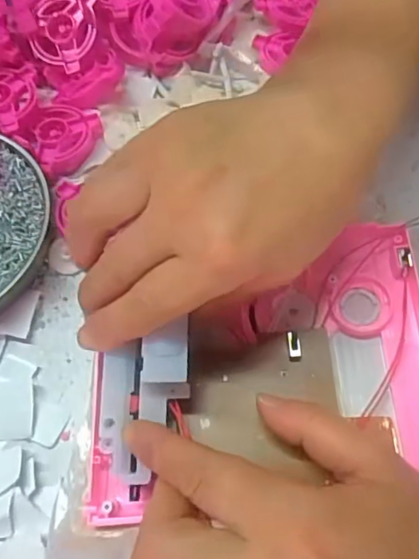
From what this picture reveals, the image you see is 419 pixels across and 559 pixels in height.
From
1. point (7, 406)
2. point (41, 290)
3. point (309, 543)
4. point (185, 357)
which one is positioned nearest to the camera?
point (309, 543)

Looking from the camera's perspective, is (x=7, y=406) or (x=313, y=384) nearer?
(x=313, y=384)

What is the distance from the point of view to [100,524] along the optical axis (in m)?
0.24

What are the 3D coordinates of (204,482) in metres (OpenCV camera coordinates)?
(-0.001, 0.073, 0.201)

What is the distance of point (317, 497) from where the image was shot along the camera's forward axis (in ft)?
0.62

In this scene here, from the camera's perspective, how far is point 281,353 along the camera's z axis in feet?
0.86

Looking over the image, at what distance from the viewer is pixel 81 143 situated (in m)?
0.35

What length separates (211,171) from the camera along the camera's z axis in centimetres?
19.3

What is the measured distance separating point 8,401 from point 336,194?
204mm

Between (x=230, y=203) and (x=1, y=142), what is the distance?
21.1 centimetres

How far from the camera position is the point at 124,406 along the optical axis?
0.778 feet

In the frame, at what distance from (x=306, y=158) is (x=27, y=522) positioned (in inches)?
8.36

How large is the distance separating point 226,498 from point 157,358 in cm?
6.1

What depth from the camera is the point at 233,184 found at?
7.59 inches

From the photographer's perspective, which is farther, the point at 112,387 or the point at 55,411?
the point at 55,411

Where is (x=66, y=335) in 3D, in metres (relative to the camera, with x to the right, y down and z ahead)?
(-0.080, 0.031, 0.312)

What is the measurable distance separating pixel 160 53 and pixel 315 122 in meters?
0.20

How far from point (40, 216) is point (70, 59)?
0.12 m

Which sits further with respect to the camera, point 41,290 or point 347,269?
point 41,290

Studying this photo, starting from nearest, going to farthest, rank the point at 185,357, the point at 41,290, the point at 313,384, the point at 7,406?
the point at 185,357, the point at 313,384, the point at 7,406, the point at 41,290

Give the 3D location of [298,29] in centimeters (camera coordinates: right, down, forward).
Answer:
(6.5, -18.3, 37.5)

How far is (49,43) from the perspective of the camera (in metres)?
0.36

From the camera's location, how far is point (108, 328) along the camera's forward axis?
0.23 metres
